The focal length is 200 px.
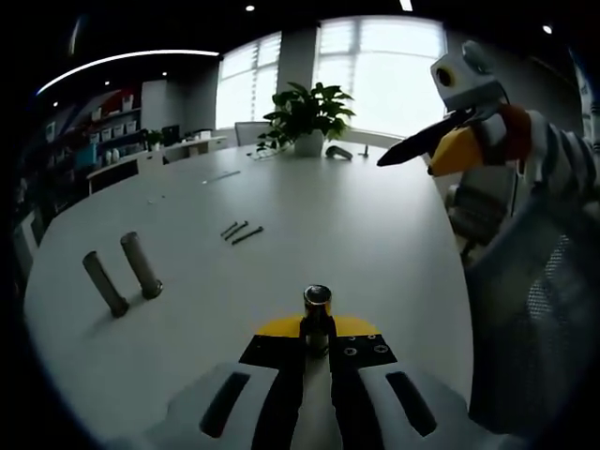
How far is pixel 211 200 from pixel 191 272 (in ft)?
0.704

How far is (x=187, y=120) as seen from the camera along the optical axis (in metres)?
3.909

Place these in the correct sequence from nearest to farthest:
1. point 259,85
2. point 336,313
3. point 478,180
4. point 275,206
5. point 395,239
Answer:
point 336,313
point 395,239
point 275,206
point 478,180
point 259,85

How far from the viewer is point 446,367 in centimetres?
10.0

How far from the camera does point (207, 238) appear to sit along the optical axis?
23.8cm

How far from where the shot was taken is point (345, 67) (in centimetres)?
193.3

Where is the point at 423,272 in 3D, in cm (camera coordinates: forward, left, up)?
(20.5, -12.9, -5.1)

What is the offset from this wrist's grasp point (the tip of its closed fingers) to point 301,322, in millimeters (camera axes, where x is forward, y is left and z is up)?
(-17, 10, 8)

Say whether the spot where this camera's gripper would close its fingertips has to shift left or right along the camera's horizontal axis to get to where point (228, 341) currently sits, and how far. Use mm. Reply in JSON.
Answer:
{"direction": "left", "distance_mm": 68}

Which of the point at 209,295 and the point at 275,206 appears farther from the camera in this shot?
the point at 275,206

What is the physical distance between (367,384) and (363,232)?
0.239 meters

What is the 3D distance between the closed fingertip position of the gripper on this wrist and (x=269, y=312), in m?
0.056

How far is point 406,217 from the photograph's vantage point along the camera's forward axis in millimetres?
337

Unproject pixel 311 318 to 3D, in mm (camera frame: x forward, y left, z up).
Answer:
(97, 1, -47)

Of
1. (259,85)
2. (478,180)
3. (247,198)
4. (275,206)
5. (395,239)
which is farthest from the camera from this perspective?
(259,85)

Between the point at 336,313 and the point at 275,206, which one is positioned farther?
the point at 275,206

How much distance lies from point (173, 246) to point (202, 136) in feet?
12.468

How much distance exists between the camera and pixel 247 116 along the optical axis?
10.097 ft

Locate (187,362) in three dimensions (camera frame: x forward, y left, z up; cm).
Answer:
(9.8, 9.1, -9.7)

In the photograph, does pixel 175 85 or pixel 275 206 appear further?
pixel 175 85

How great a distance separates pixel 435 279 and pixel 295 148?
2.707 feet

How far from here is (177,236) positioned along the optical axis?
9.27 inches

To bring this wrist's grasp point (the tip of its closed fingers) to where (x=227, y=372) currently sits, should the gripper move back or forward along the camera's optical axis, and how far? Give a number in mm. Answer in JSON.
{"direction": "back", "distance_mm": 65}

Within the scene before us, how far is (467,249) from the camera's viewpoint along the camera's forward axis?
121.1 cm

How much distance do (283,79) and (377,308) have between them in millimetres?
3252

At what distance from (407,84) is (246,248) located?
2552 mm

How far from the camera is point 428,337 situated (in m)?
0.130
